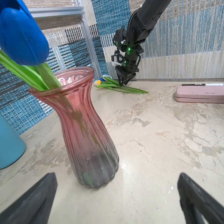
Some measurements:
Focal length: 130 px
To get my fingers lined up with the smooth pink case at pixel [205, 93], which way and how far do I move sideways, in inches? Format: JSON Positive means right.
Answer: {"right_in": 11.9}
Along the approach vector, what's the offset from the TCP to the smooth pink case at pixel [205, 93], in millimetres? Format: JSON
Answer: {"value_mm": 326}
